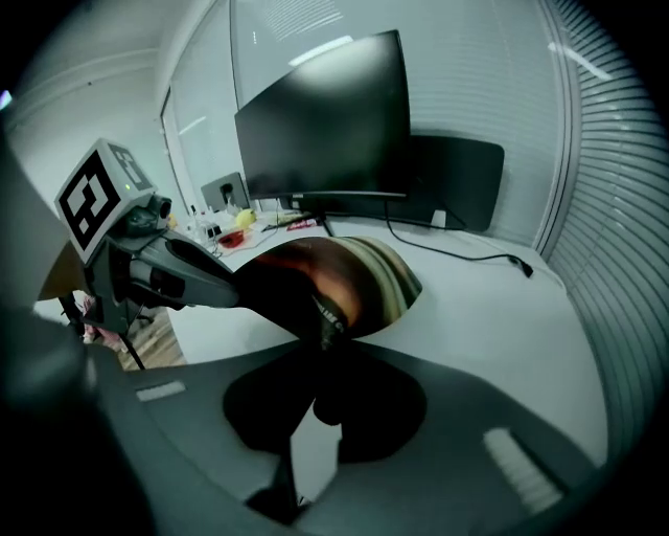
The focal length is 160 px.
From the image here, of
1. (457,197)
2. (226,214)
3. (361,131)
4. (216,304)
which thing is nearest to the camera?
(216,304)

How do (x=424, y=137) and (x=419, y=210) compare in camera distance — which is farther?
(x=419, y=210)

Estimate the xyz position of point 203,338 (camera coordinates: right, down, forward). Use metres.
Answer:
(-0.213, 0.120, 0.200)

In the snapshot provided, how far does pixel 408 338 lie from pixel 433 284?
11.9cm

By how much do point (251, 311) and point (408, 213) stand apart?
469 mm

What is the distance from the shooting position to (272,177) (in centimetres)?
46.0

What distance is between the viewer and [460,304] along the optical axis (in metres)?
0.20

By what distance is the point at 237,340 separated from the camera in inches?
7.80

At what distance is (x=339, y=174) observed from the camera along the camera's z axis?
340 mm

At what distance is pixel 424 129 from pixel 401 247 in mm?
339

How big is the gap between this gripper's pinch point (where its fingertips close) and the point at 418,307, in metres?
0.17

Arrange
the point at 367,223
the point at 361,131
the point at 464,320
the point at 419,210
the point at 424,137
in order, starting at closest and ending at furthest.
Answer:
the point at 464,320
the point at 361,131
the point at 424,137
the point at 419,210
the point at 367,223

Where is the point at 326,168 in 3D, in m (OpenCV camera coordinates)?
(-0.019, -0.234, 0.347)

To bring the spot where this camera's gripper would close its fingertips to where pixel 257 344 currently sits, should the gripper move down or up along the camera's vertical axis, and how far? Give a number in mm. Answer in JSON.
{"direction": "down", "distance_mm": 57}

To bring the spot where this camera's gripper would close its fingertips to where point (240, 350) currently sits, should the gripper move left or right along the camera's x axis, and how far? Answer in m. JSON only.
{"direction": "left", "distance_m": 0.123}

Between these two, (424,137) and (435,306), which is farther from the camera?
(424,137)

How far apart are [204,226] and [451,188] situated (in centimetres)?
78.7

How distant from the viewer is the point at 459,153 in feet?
0.89

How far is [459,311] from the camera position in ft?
0.63

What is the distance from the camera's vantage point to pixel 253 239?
49.4 centimetres

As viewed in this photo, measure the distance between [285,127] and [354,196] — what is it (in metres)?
0.28

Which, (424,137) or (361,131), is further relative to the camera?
(424,137)

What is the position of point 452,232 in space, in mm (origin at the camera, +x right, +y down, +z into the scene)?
(335, -91, 386)

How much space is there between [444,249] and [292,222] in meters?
0.47

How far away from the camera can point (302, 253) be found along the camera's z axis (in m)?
0.16

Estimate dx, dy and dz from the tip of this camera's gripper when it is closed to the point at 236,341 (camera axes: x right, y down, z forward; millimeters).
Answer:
(-135, 59, 90)

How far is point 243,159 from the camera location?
1.623 feet
